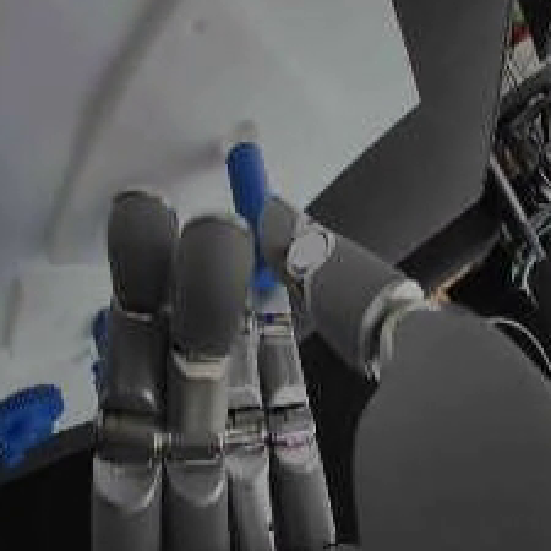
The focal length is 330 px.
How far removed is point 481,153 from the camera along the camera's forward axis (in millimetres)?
335

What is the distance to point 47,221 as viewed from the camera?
12.3 cm

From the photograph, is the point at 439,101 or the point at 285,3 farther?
the point at 439,101

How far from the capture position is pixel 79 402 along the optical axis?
0.895 ft

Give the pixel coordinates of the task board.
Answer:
[50, 91]

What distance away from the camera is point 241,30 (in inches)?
4.31

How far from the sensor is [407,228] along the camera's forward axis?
45.0cm

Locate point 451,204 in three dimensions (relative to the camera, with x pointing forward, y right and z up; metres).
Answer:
(0.460, 0.267, 0.097)

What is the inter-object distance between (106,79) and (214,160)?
0.063 m

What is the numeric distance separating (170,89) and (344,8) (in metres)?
0.072

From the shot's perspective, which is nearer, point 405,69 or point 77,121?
point 77,121

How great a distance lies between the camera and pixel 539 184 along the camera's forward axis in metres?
1.360

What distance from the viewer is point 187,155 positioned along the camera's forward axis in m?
0.141

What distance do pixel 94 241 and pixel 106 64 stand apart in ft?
0.234

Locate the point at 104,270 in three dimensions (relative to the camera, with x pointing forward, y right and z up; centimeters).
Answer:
(16.8, -9.2, 0.5)

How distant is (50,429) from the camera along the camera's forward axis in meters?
0.219

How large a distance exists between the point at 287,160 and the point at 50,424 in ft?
0.769

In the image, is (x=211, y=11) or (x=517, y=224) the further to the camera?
(x=517, y=224)
